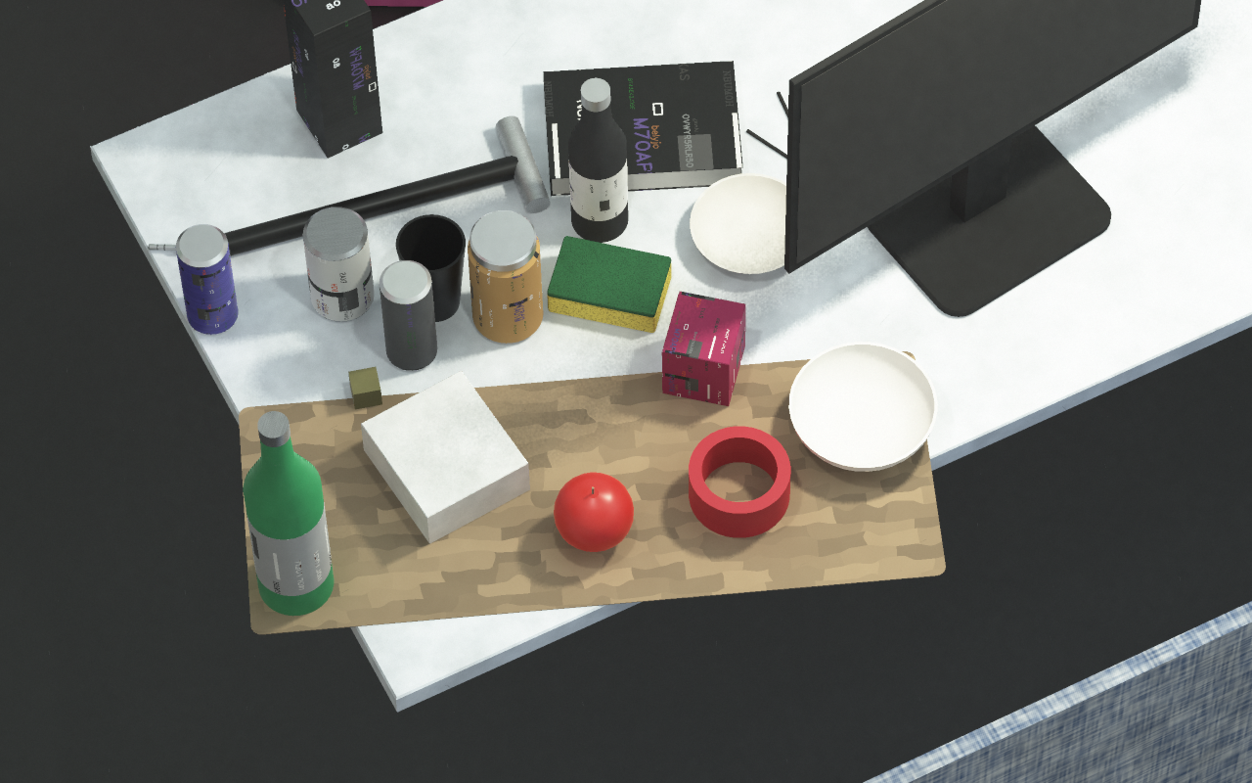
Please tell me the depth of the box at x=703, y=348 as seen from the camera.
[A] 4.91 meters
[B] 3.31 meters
[A]
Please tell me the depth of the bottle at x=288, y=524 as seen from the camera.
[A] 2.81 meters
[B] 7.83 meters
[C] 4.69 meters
[C]
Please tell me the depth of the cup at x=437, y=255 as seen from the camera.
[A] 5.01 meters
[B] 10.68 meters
[A]
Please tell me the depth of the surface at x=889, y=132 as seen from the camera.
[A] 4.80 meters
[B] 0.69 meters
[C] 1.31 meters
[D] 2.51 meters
[A]
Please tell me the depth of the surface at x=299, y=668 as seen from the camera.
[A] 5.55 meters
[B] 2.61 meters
[A]
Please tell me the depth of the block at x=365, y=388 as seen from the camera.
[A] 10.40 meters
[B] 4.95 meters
[B]
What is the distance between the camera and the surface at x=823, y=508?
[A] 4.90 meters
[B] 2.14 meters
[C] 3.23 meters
[A]
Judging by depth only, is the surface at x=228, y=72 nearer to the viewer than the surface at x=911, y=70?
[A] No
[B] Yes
[A]
